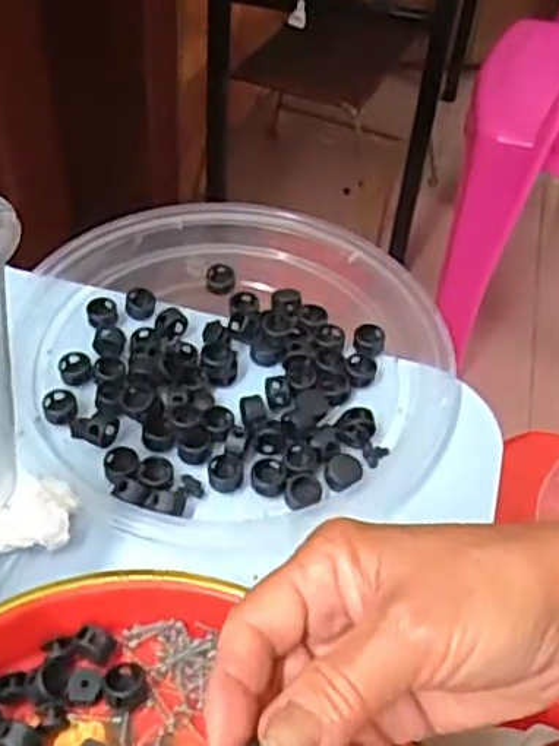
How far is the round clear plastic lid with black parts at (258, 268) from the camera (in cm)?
45.9
